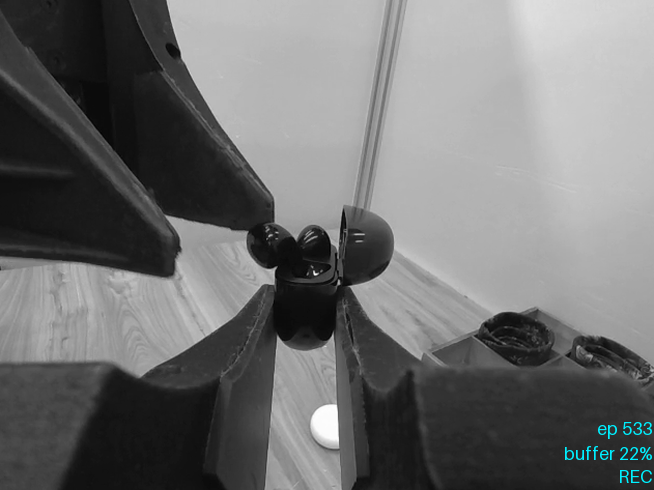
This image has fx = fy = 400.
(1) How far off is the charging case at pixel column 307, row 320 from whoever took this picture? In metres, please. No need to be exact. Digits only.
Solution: 0.12
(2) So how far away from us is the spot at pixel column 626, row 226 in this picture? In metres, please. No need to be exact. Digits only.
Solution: 0.54
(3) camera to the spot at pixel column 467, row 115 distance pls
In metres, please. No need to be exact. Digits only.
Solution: 0.72
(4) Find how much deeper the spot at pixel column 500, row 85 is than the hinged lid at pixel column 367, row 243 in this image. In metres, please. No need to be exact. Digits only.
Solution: 0.54
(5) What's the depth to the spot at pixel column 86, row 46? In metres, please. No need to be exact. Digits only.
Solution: 0.15
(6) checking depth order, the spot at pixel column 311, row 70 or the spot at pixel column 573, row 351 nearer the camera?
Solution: spot at pixel column 573, row 351
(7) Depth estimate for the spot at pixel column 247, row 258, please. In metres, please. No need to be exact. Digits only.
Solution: 0.78
